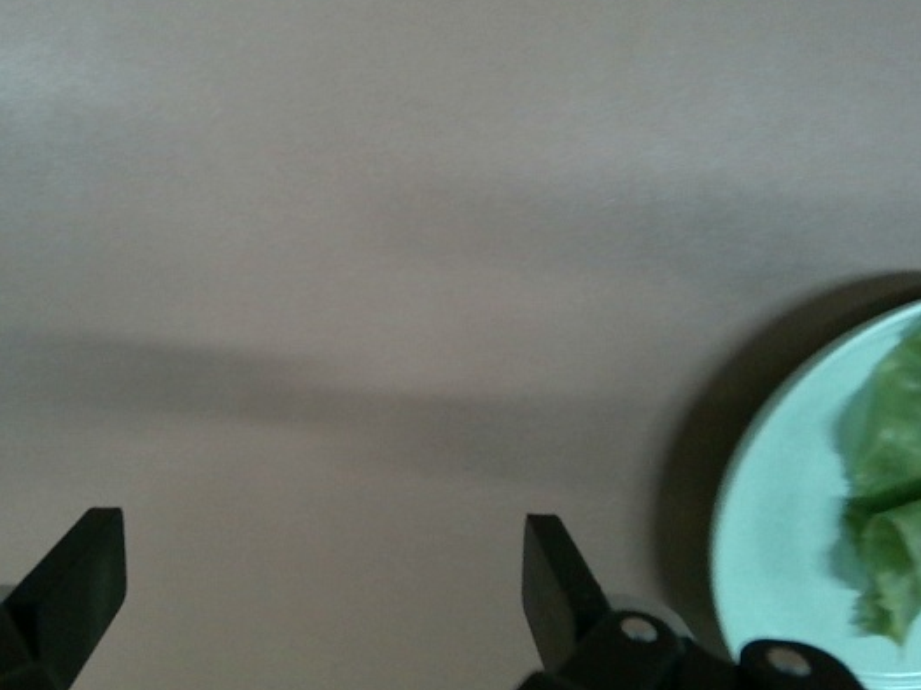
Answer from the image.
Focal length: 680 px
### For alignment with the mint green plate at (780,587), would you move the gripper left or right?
Right, I think.

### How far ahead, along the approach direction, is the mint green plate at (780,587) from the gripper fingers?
The mint green plate at (780,587): 9.9 cm.

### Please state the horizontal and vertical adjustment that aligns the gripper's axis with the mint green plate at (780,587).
It's 17.4 cm to the right and 6.6 cm down.

